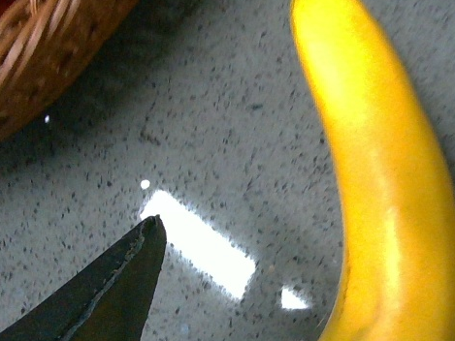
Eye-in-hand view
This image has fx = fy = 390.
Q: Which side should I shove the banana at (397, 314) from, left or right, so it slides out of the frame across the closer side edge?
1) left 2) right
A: 1)
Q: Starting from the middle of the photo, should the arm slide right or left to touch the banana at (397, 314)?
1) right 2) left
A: 1)
